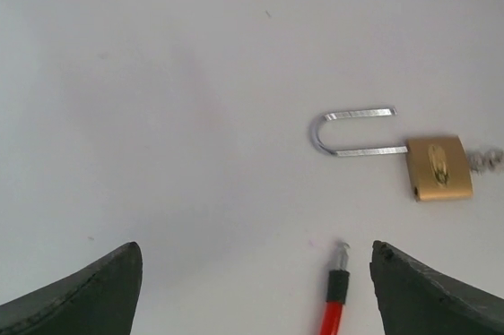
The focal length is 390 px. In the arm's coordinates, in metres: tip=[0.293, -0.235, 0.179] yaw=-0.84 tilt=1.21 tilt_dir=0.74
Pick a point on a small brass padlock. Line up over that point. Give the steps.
Small brass padlock: pixel (437, 160)
Spot straight below the gripper: (265, 295)
Error right in the image ≈ 0.146 m
Error up in the image ≈ 0.109 m
Image right, in the arm's axes = (cos(yaw), sin(yaw)) = (cos(-0.84), sin(-0.84)) = (0.667, -0.745)
Image up, in the arm's axes = (-sin(yaw), cos(yaw)) = (0.745, 0.667)
Move = error right × image right + error up × image up = 0.146 × (0.667, -0.745) + 0.109 × (0.745, 0.667) = (0.179, -0.036) m
Goal = tip + move = (0.293, -0.235) + (0.179, -0.036) = (0.472, -0.271) m
Length of the move = √(0.179² + (-0.036)²) = 0.183 m
Lined up before the move (within 0.02 m)? 0.183 ≥ 0.02, so no
